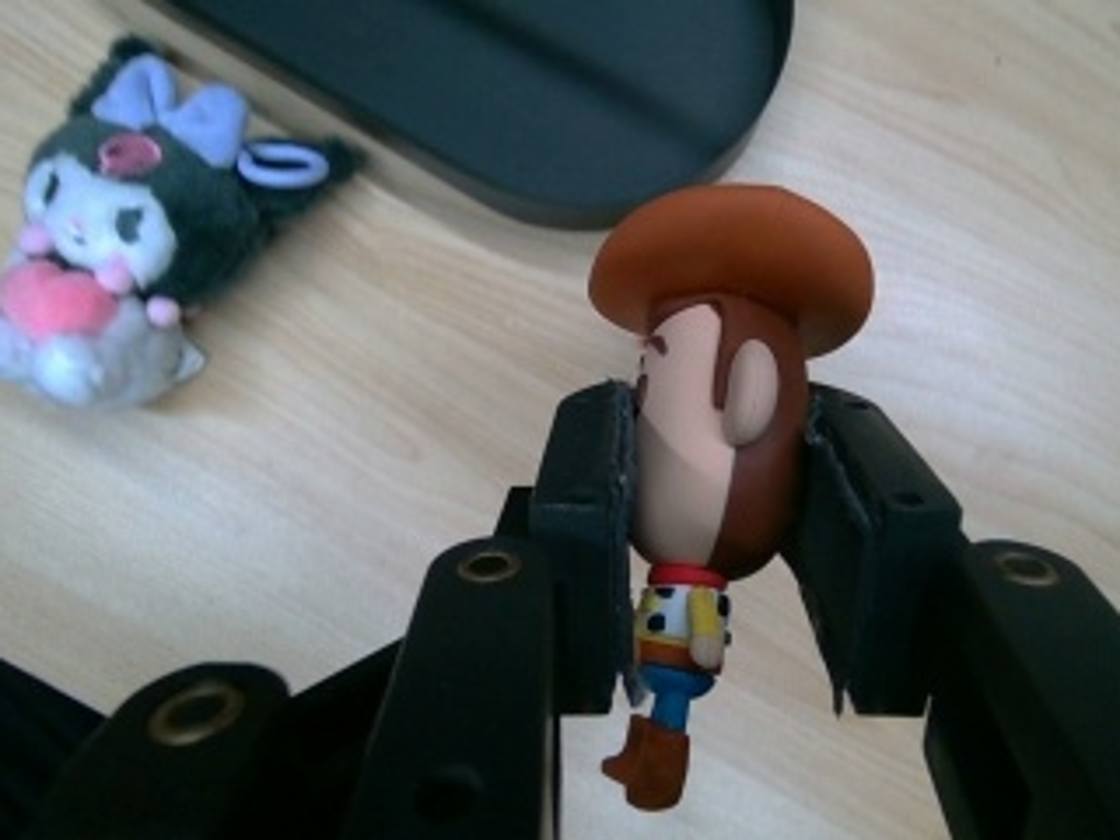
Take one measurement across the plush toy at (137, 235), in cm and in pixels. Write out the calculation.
Real span ≈ 11.0 cm
Edge pixels: (27, 383), (239, 100)
Span in pixels = √((239 - 27)² + (383 - 100)²) = 354 px
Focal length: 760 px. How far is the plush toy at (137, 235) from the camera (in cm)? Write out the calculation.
Distance = focal length · real span / span in pixels = 760 · 11.0 / 354 = 23.6 cm
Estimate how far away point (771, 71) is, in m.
0.288
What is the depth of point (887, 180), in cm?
30.0
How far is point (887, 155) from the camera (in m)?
0.300
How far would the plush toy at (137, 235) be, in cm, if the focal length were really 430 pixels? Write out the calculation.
Distance = focal length · real span / span in pixels = 430 · 11.0 / 354 = 13.4 cm
